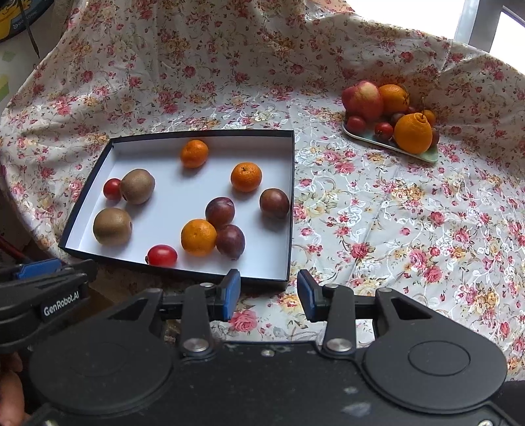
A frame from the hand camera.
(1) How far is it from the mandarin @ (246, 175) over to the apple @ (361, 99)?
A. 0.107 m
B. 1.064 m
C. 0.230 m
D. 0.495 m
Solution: C. 0.230 m
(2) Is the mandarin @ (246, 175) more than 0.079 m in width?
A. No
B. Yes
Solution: A. No
